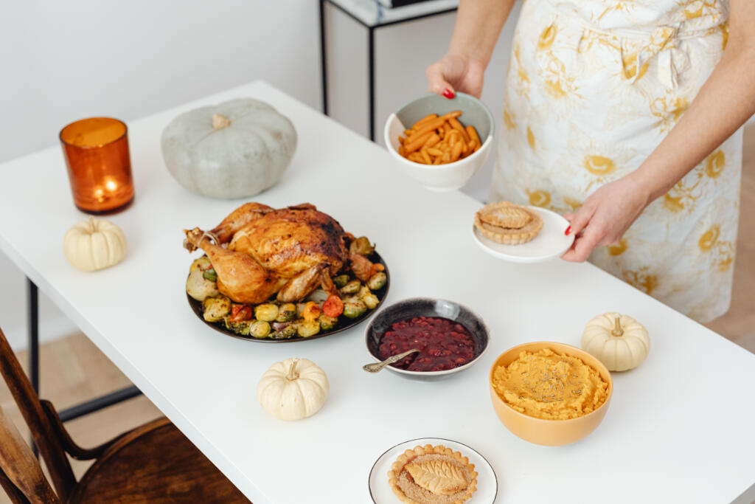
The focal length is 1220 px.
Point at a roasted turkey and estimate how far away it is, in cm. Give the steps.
Location: (277, 252)
Opposite edges: (183, 245), (371, 263)
Size in pixels = sqrt((371 - 183)**2 + (263 - 245)**2) = 189 px
Actual size ~ 27.0 cm
Distance from the camera = focal length * actual size / size in pixels = 1220 * 27.0 / 189 = 174.3 cm
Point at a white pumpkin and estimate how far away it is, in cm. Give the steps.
Location: (229, 148)
Opposite edges: (163, 156), (296, 140)
Size in pixels = sqrt((296 - 163)**2 + (156 - 140)**2) = 134 px
Actual size ~ 22.0 cm
Distance from the camera = focal length * actual size / size in pixels = 1220 * 22.0 / 134 = 200.3 cm
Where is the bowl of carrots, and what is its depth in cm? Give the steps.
Location: (441, 139)
Opposite edges: (385, 146), (493, 132)
Size in pixels = sqrt((493 - 385)**2 + (146 - 132)**2) = 109 px
Actual size ~ 16.9 cm
Distance from the camera = focal length * actual size / size in pixels = 1220 * 16.9 / 109 = 189.2 cm
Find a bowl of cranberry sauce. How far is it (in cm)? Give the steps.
Location: (428, 336)
Opposite edges: (366, 334), (486, 339)
Size in pixels = sqrt((486 - 366)**2 + (339 - 334)**2) = 120 px
Actual size ~ 16.7 cm
Distance from the camera = focal length * actual size / size in pixels = 1220 * 16.7 / 120 = 169.8 cm
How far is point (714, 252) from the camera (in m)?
2.069
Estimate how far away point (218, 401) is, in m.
1.635
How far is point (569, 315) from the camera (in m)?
1.774
